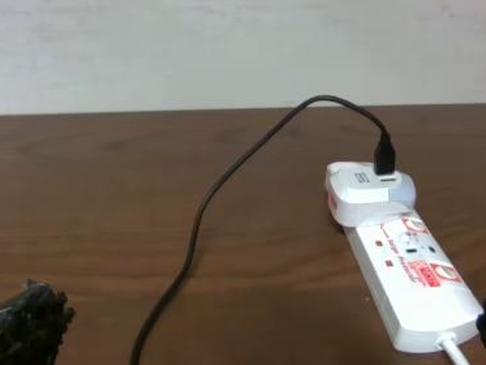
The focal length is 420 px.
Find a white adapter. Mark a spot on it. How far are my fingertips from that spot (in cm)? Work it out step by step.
Where the fingertips would meet: pixel (260, 321), depth ≈ 9.5 cm
White adapter: pixel (426, 303), depth ≈ 27.9 cm
Forward = object depth - fingertip depth = 27.9 - 9.5 = 18.4 cm
Right of the fingertips ≈ 10.9 cm
Down from the fingertips ≈ 5.6 cm
Straight-line distance = √(forward² + right² + down²) = √(18.4² + 10.9² + 5.6²) = 22.1 cm
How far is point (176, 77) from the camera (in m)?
0.598
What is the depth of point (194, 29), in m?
0.566
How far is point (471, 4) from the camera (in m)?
0.585
